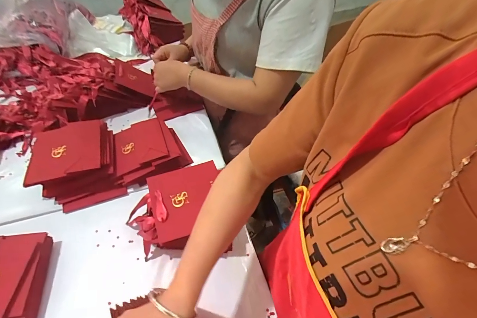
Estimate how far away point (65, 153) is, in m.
0.53
